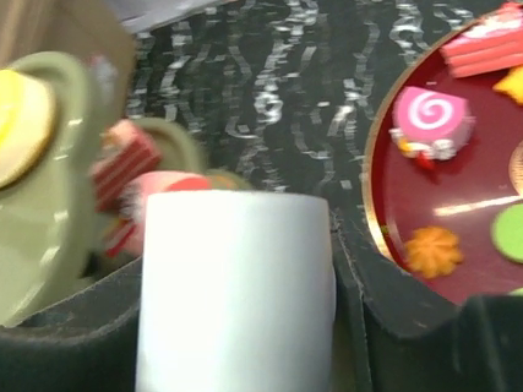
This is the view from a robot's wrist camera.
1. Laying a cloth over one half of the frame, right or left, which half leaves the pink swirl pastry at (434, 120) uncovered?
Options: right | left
left
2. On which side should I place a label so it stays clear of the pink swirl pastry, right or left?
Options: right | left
left
